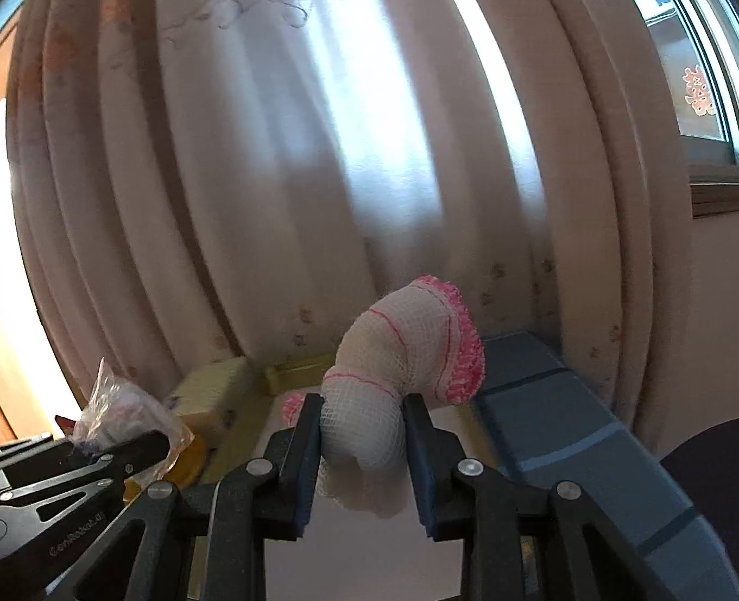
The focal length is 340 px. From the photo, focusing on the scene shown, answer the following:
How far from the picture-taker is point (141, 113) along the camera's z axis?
0.961 feet

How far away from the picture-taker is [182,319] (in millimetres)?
396

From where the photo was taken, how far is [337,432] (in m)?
0.099

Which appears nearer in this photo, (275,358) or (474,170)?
(474,170)

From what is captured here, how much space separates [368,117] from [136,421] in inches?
13.86

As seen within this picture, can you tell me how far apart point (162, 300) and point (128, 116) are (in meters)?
0.252

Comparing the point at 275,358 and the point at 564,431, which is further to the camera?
the point at 275,358

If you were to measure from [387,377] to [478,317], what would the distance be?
31.6cm

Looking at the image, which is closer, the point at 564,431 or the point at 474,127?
the point at 564,431

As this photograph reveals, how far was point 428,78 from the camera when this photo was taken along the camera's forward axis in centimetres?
29.7

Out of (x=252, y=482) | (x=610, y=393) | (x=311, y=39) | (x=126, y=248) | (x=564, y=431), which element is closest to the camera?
(x=252, y=482)

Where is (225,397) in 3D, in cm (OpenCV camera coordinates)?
(-15.9, 10.6, 33.4)

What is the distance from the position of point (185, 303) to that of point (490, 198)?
0.393m

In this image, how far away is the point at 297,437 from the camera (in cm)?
9.0

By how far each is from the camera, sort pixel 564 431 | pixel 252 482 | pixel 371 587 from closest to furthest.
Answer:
1. pixel 252 482
2. pixel 371 587
3. pixel 564 431

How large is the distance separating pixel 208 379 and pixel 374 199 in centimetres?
29.1

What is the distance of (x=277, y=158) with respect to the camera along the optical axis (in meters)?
0.326

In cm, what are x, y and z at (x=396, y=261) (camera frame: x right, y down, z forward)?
(3.1, -4.5, 38.2)

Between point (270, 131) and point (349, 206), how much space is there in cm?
12.1

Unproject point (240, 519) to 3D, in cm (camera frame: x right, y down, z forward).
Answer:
(-2.7, 4.6, 5.6)

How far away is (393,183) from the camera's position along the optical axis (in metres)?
0.352

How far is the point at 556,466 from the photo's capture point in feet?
0.645

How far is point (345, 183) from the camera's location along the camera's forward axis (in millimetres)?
348
